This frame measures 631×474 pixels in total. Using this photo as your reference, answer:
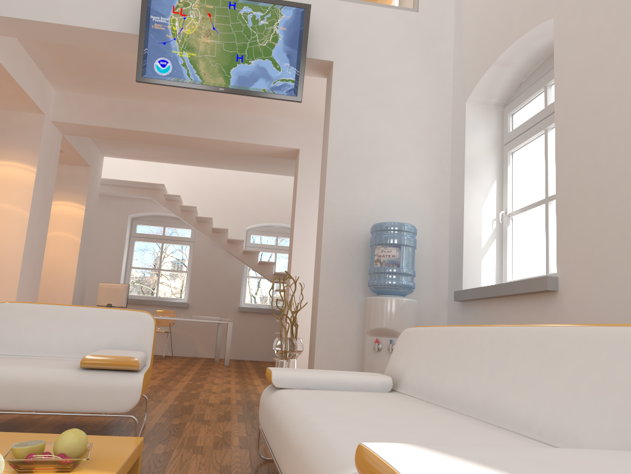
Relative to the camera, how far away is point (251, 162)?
9319 millimetres

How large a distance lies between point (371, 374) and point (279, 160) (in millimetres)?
7045

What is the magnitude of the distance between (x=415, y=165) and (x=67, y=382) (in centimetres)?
336

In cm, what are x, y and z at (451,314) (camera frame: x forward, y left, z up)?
(457, -114, -65)

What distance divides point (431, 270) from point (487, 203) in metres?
0.73

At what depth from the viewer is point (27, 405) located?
8.02 ft

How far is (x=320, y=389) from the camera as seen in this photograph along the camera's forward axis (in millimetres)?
2307

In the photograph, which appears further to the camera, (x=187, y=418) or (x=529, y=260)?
(x=529, y=260)

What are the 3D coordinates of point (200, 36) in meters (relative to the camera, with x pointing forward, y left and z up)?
(4.56, 0.96, 1.67)

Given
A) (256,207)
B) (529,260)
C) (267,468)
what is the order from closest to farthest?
(267,468) < (529,260) < (256,207)

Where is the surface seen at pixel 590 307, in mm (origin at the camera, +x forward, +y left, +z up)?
(2806, -1413, -359)

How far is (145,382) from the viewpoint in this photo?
285 centimetres

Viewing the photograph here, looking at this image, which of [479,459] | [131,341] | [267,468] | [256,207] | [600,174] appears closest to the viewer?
[479,459]

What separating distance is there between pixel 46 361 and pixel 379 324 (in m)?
2.28

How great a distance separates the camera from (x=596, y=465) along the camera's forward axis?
2.71 feet

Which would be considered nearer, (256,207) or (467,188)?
(467,188)

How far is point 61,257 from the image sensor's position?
8527mm

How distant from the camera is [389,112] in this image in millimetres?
4890

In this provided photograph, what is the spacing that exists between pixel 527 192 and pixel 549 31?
141 centimetres

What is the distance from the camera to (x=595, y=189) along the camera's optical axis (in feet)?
9.35

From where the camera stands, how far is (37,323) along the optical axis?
10.1 feet

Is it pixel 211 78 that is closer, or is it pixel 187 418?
pixel 187 418

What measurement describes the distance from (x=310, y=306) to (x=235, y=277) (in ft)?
13.5
